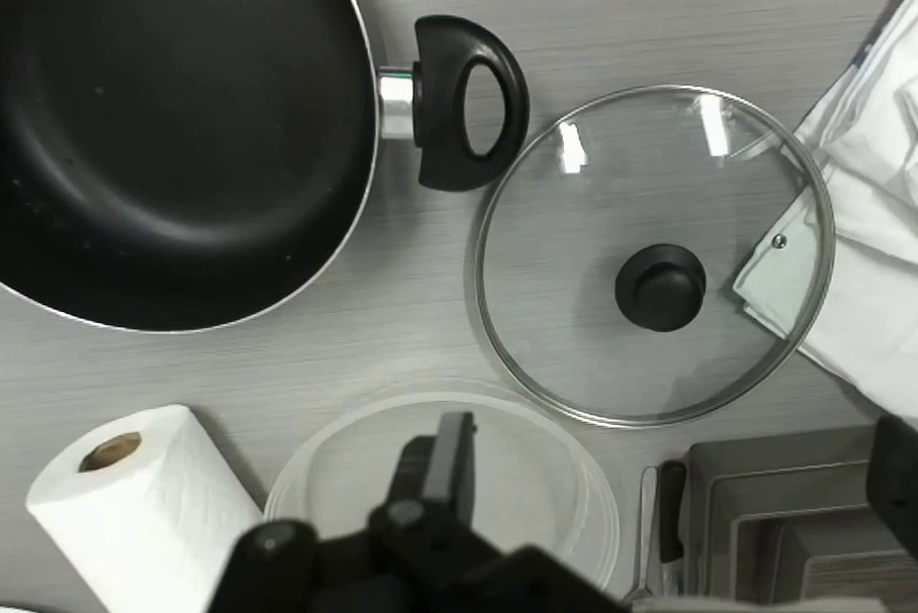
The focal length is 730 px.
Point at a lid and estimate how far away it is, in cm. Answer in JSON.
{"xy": [660, 258], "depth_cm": 45.9}
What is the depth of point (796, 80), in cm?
46.3
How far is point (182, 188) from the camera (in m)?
0.46
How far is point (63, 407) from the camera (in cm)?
52.9
